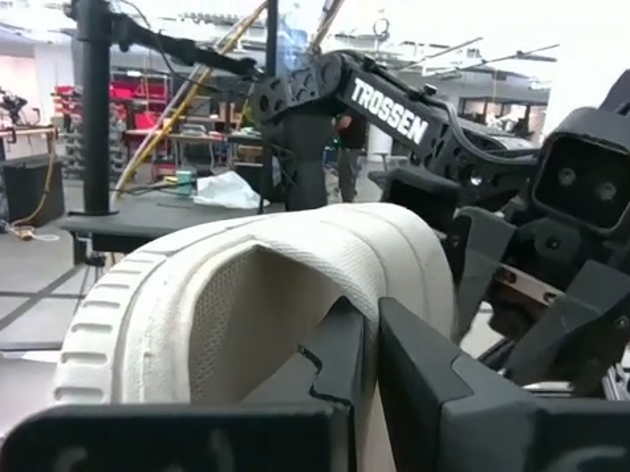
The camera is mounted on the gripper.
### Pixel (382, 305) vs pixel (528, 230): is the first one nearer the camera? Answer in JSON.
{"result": true}

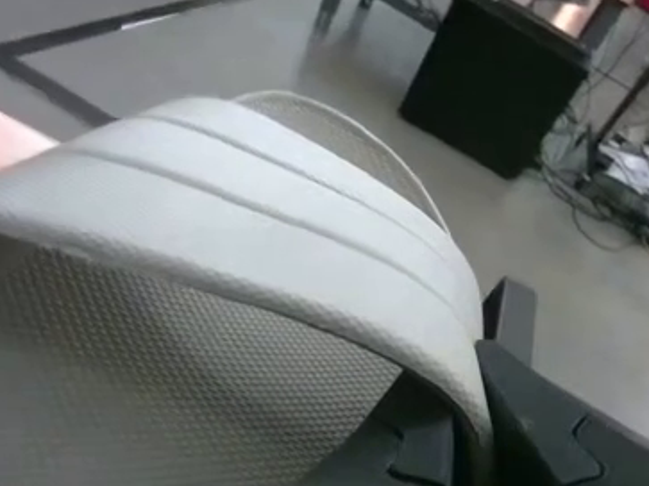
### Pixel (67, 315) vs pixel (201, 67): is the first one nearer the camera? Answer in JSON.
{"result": true}

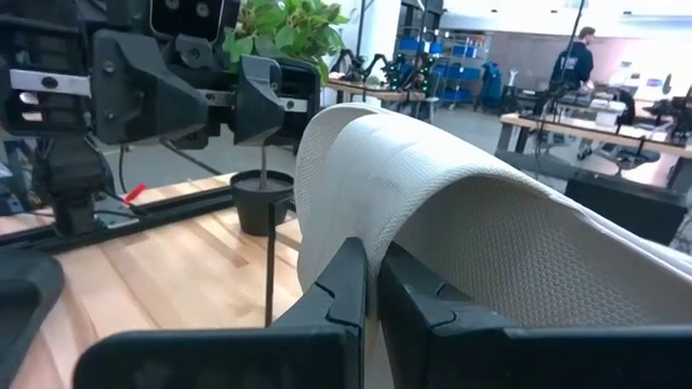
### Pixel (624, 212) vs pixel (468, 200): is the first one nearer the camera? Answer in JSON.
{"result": false}

